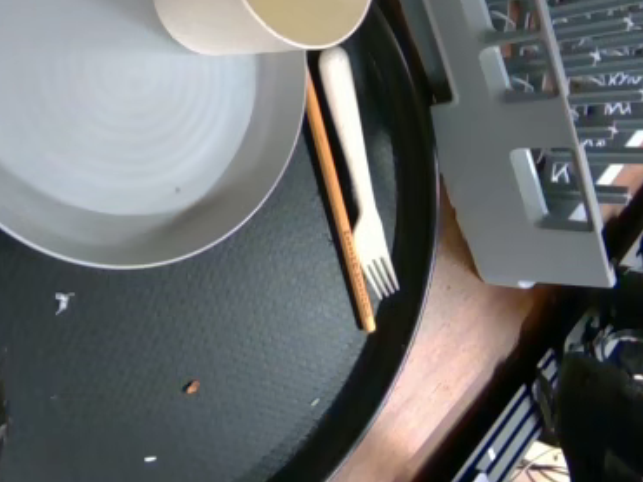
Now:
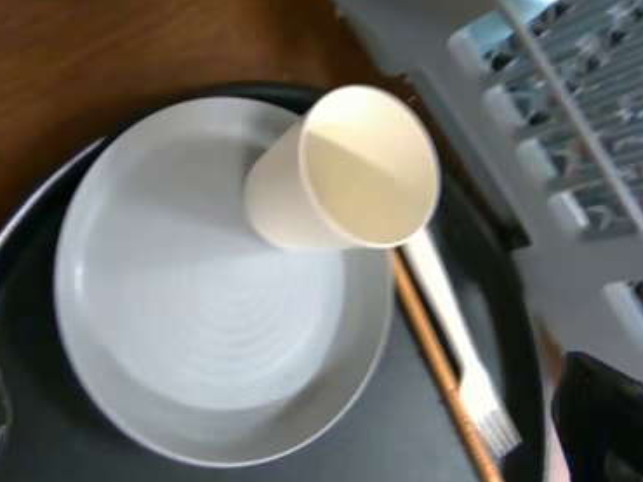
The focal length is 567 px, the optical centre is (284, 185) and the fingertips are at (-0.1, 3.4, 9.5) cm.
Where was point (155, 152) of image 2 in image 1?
out of view
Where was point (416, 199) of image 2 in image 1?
[347, 5]
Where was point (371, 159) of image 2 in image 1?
out of view
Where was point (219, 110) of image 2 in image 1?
out of view
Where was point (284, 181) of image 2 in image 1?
out of view
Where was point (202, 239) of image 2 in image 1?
[97, 23]
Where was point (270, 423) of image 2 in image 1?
[153, 234]
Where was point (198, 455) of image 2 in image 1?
[69, 252]
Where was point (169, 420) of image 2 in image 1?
[37, 213]
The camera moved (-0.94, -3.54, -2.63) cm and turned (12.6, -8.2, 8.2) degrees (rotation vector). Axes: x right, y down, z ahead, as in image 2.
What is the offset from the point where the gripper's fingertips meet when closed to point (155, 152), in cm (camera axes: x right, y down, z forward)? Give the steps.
Same point in image 1: out of view, so can't triangulate
Estimated depth ≈ 30.1 cm
Right of the camera = (x − centre x) × depth / focal length = (155 − 284) × 30.1 / 567 = -6.8 cm
Down from the camera = (y − centre y) × depth / focal length = (152 − 185) × 30.1 / 567 = -1.8 cm
From the fingertips = (right, down, depth) − fingertips = (-6.8, -1.8, 30.1) − (-0.1, 3.4, 9.5) = (-6.7, -5.2, 20.6) cm
Would closing now pinch that exact spot? no
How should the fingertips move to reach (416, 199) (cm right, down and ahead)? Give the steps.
Same point in image 1: (347, 5)
Lens distortion: small
Corrected for the turn = (347, 5) rotated by (-12.6, 8.2, -8.2) degrees = (409, 120)
Parallax in y = 120 − 199 = -79 px
Pixels from centre = 120 − 185 = -65 px
Depth = (focal length × move down − pixels from centre × move ahead) / parallax = (567 × (-3.54) − (-65) × (-2.63)) / (-79) = (-2007.18 − 170.95) / (-79) = -2178.13 / (-79) = 27.6 cm
Right of the camera = (x − centre x) × depth / focal length = (416 − 284) × 27.6 / 567 = 6.4 cm
Down from the camera = (y − centre y) × depth / focal length = (199 − 185) × 27.6 / 567 = 0.7 cm
From the fingertips = (right, down, depth) − fingertips = (6.4, 0.7, 27.6) − (-0.1, 3.4, 9.5) = (6.5, -2.7, 18.1) cm
Would closing now pinch that exact spot? no
